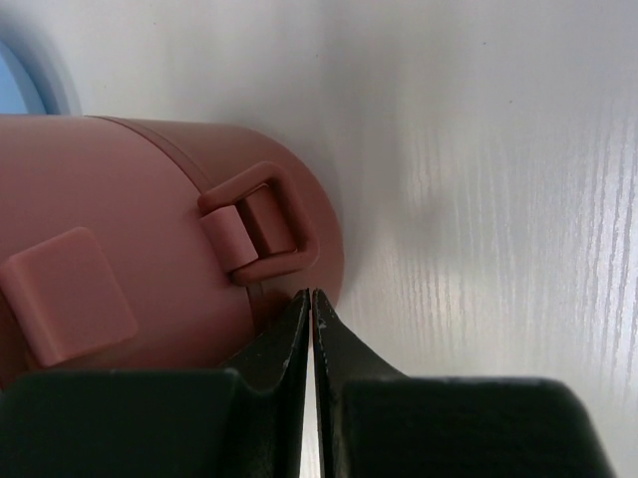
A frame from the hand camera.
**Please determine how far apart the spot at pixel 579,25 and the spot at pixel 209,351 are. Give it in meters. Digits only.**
0.178

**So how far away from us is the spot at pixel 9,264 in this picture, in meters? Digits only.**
0.069

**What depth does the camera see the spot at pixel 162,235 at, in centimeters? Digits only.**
10.3

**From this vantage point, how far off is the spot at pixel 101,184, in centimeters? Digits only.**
9.9

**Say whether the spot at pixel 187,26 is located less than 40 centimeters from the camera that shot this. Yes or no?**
Yes

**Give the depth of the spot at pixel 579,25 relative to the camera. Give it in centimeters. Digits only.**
14.8

